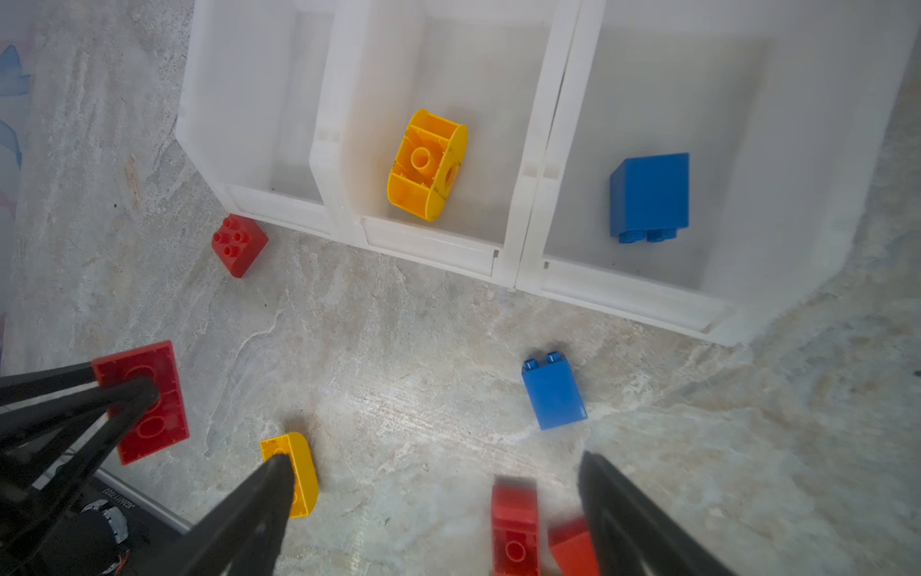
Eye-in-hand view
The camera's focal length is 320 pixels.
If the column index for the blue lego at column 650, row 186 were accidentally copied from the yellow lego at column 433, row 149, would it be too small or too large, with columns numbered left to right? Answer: too small
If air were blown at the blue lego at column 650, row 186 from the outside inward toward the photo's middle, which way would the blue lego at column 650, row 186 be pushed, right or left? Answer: left
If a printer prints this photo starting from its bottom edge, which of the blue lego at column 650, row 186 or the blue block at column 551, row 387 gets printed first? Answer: the blue block
